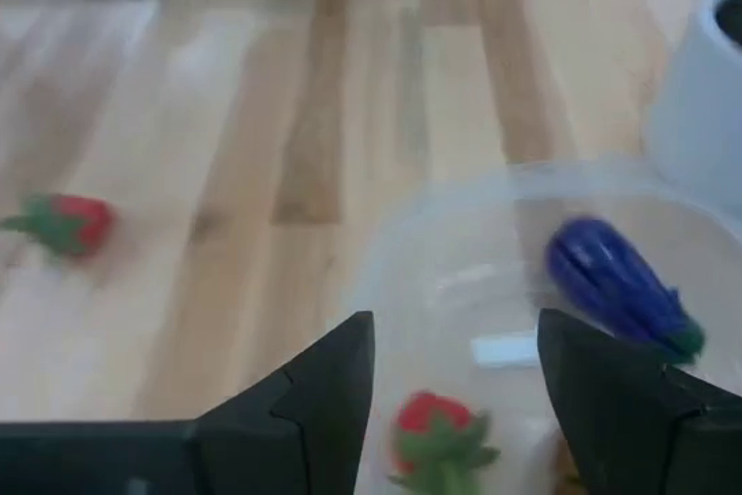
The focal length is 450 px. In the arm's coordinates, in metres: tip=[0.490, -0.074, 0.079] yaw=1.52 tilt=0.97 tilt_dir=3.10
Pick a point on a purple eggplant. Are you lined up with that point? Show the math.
Purple eggplant: at (620, 290)
Going straight down, the gripper lands at: (447, 399)
Offset right in the picture ≈ 0.068 m
Offset up in the picture ≈ 0.039 m
Picture right, in the arm's axes = (cos(yaw), sin(yaw)) = (cos(1.52), sin(1.52)) = (0.051, 0.999)
Picture up, in the arm's axes = (-sin(yaw), cos(yaw)) = (-0.999, 0.051)
Move = offset right · picture right + offset up · picture up = 0.068 · (0.051, 0.999) + 0.039 · (-0.999, 0.051) = (-0.035, 0.070) m
Goal = tip + move = (0.490, -0.074) + (-0.035, 0.070) = (0.455, -0.004) m
Distance to move = √((-0.035)² + 0.070²) = 0.078 m
Lined up (within 0.02 m)? 0.078 ≥ 0.02, so no
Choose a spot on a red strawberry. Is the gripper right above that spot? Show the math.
Red strawberry: at (440, 433)
Going straight down, the gripper lands at: (447, 399)
Offset right in the picture ≈ -0.003 m
Offset up in the picture ≈ -0.012 m
Picture right, in the arm's axes = (cos(yaw), sin(yaw)) = (cos(1.52), sin(1.52)) = (0.051, 0.999)
Picture up, in the arm's axes = (-sin(yaw), cos(yaw)) = (-0.999, 0.051)
Move = offset right · picture right + offset up · picture up = -0.003 · (0.051, 0.999) + (-0.012) · (-0.999, 0.051) = (0.012, -0.004) m
Goal = tip + move = (0.490, -0.074) + (0.012, -0.004) = (0.502, -0.078) m
Distance to move = √(0.012² + (-0.004)²) = 0.013 m
Lined up (within 0.02 m)? 0.013 < 0.02, so yes
